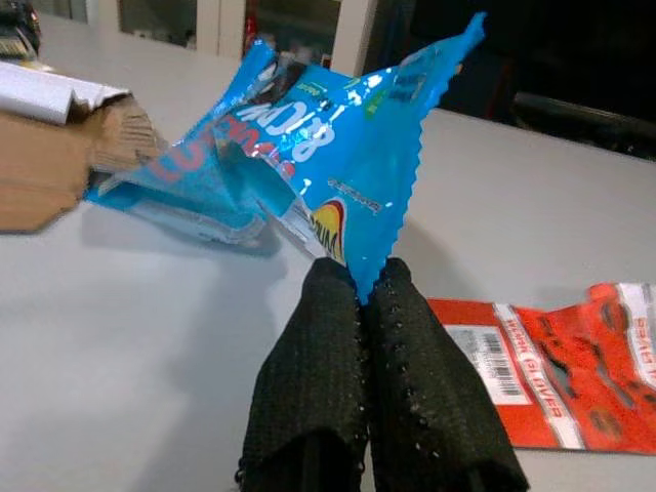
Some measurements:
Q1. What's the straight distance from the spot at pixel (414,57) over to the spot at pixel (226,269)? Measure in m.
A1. 0.092 meters

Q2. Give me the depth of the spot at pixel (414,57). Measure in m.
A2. 0.110 meters

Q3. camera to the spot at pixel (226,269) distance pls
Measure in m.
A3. 0.147 meters

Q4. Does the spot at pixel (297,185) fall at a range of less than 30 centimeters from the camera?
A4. Yes

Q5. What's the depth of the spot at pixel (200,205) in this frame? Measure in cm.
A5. 17.0 centimeters

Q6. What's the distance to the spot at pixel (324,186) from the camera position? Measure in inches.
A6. 4.9 inches

